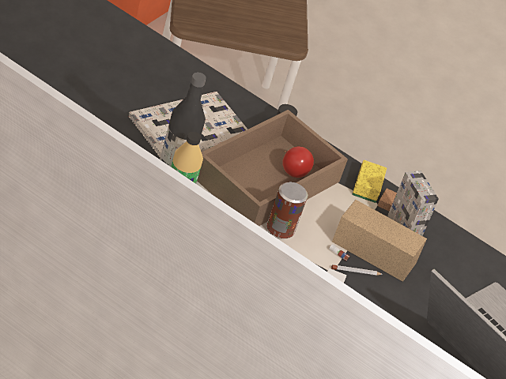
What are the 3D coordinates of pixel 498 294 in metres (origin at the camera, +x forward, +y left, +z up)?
(3.469, -0.555, -0.237)

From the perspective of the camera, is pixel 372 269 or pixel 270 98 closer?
pixel 372 269

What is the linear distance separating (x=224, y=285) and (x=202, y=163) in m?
0.604

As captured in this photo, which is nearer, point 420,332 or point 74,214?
point 74,214

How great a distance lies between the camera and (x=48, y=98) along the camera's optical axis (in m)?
2.971

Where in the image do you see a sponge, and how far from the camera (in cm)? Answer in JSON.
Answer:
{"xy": [369, 181], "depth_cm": 360.2}

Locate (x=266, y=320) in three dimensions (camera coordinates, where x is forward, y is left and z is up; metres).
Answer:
(2.913, -0.026, -0.250)

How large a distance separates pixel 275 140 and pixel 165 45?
0.409 m

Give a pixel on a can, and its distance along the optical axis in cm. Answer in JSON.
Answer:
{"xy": [287, 210], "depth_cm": 338.6}

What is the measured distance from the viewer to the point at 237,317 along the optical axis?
2956 millimetres

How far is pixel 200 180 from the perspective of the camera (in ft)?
11.530

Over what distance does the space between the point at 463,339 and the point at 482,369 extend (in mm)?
78

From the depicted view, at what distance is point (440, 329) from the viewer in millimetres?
3330

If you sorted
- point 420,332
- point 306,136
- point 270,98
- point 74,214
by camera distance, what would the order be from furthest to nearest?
1. point 270,98
2. point 306,136
3. point 420,332
4. point 74,214

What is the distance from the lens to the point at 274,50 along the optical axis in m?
4.774

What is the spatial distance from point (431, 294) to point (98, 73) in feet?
3.341

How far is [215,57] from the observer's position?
5.433 metres

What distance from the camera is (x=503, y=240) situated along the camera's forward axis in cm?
508.0

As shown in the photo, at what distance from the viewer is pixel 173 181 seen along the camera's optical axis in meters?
2.879
